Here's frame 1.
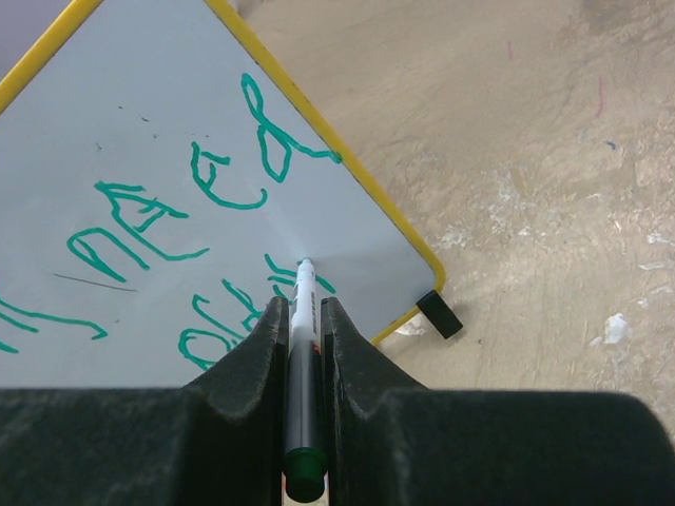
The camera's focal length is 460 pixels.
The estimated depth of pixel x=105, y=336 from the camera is 20.9 centimetres.
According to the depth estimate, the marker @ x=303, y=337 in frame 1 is 12.0 centimetres from the camera.
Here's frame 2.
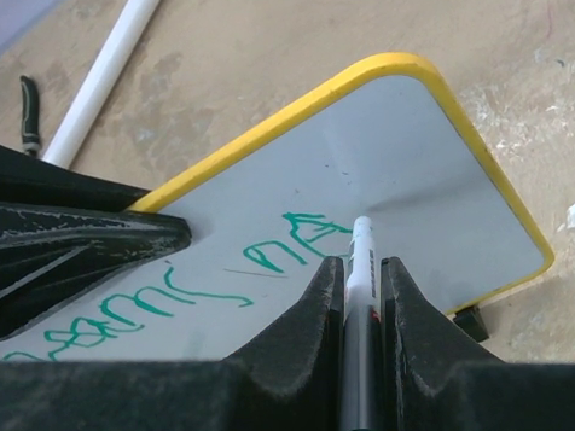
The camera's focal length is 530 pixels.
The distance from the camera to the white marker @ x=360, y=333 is 11.0 centimetres.
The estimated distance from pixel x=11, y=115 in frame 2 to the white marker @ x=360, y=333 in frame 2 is 69.0 centimetres.
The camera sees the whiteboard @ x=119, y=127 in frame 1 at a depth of 16.4 centimetres.
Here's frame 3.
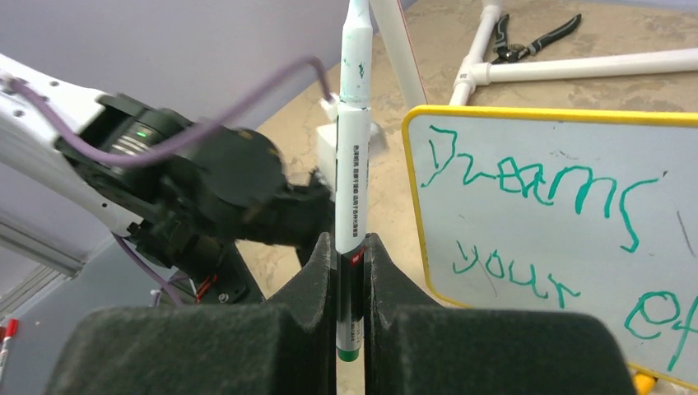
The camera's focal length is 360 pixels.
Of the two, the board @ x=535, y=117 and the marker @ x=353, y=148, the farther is the board.
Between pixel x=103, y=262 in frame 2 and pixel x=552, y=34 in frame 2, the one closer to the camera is pixel x=103, y=262 in frame 2.
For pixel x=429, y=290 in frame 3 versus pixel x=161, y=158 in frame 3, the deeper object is pixel x=429, y=290 in frame 3.
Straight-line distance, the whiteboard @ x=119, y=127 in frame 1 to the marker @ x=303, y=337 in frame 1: 10.8 centimetres.
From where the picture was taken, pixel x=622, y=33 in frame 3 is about 51.9 centimetres away.
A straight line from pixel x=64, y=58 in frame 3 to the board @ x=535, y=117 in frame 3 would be 69.0 centimetres long.
